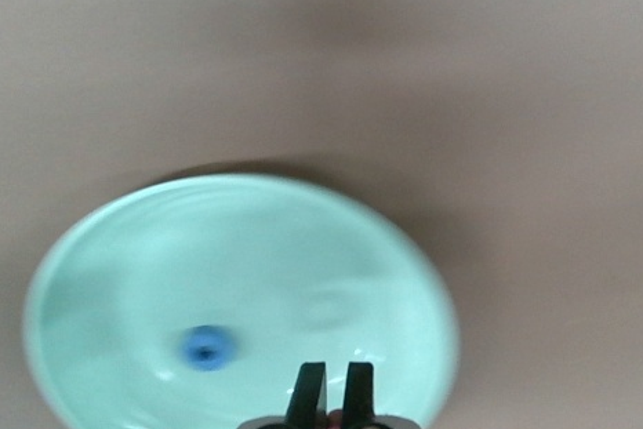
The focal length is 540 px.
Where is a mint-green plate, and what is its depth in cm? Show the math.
Position in the image: (301, 275)
Edges: (26, 337), (442, 285)
Span in pixels = sqrt((442 - 26)^2 + (337 - 285)^2) = 419 px
Physical span ≈ 18.9 cm
Depth = focal length * physical span / span in pixels = 540 * 18.9 / 419 = 24.4 cm
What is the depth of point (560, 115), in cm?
23.7
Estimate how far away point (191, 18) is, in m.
0.212
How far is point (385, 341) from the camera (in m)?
0.275
